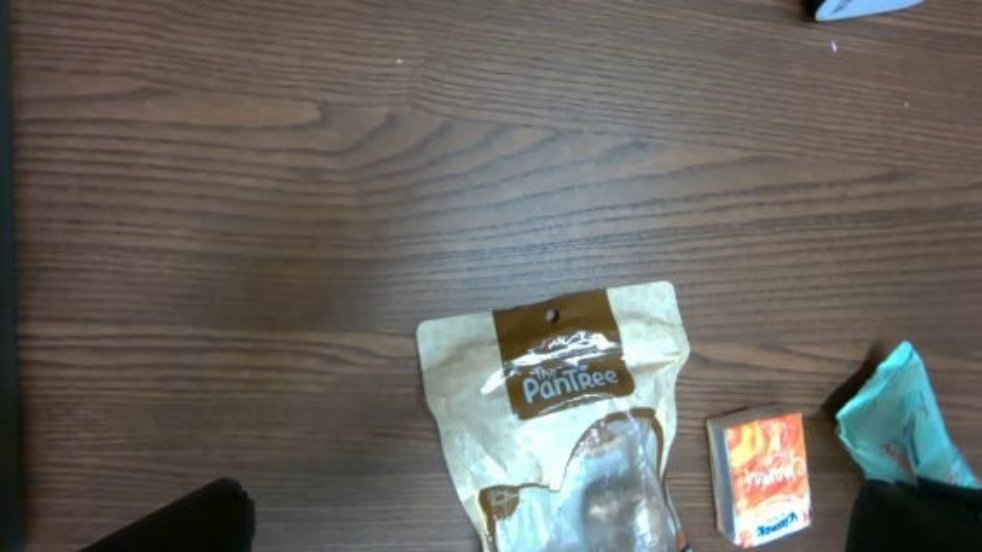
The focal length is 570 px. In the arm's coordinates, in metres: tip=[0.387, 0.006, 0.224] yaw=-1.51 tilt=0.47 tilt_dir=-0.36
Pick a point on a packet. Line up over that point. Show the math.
Packet: at (755, 435)
Spot straight below the gripper: (458, 361)
Gap right in the picture ≈ 0.174 m
Gap up in the picture ≈ -0.045 m
Picture right, in the arm's axes = (cos(yaw), sin(yaw)) = (cos(-1.51), sin(-1.51)) = (0.061, -0.998)
Picture up, in the arm's axes = (-sin(yaw), cos(yaw)) = (0.998, 0.061)
Move = gap right · picture right + gap up · picture up = 0.174 · (0.061, -0.998) + (-0.045) · (0.998, 0.061) = (-0.034, -0.176) m
New position = tip + move = (0.387, 0.006) + (-0.034, -0.176) = (0.353, -0.170) m
Length of the move = √((-0.034)² + (-0.176)²) = 0.179 m
Already lined up (within 0.02 m)? 0.179 ≥ 0.02, so no
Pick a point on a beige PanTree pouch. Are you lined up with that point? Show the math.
Beige PanTree pouch: at (548, 372)
Spot straight below the gripper: (458, 361)
Gap right in the picture ≈ 0.047 m
Gap up in the picture ≈ -0.006 m
Picture right, in the arm's axes = (cos(yaw), sin(yaw)) = (cos(-1.51), sin(-1.51)) = (0.061, -0.998)
Picture up, in the arm's axes = (-sin(yaw), cos(yaw)) = (0.998, 0.061)
Move = gap right · picture right + gap up · picture up = 0.047 · (0.061, -0.998) + (-0.006) · (0.998, 0.061) = (-0.003, -0.047) m
New position = tip + move = (0.387, 0.006) + (-0.003, -0.047) = (0.384, -0.041) m
Length of the move = √((-0.003)² + (-0.047)²) = 0.047 m
Lined up (within 0.02 m)? 0.047 ≥ 0.02, so no
